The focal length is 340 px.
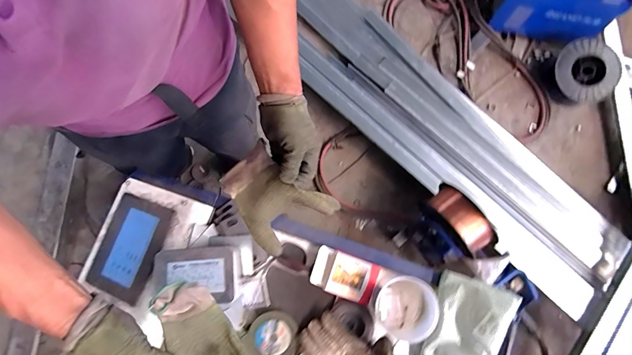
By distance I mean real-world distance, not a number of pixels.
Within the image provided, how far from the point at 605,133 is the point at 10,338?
2.523 meters

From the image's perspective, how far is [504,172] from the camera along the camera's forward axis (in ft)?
4.533

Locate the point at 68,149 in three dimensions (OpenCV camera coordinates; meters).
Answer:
(-1.009, -0.113, 1.399)

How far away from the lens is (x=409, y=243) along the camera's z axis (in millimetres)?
1334

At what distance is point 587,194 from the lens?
1450 millimetres

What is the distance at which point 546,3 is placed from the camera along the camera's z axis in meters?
1.430

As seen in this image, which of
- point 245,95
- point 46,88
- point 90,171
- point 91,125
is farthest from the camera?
point 90,171

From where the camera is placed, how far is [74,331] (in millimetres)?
389

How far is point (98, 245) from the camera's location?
0.791 meters

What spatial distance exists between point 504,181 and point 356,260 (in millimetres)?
947

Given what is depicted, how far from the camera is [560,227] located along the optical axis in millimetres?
1306

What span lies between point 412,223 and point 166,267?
95.0 cm

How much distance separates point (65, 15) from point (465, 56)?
1643mm

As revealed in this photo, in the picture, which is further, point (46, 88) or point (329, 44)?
point (329, 44)

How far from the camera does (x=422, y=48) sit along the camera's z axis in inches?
64.03

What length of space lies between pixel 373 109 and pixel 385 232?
51.1 centimetres

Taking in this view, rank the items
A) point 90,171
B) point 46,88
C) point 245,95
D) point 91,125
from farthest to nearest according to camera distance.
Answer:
point 90,171 > point 245,95 > point 91,125 > point 46,88

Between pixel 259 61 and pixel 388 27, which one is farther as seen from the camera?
pixel 388 27

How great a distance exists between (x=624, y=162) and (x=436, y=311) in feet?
4.546

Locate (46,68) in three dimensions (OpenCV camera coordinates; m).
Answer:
(-0.218, -0.088, 0.278)

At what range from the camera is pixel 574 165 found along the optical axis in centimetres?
148.3

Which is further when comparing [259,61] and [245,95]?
[245,95]

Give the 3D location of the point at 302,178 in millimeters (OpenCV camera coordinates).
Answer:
(-21, 1, 555)
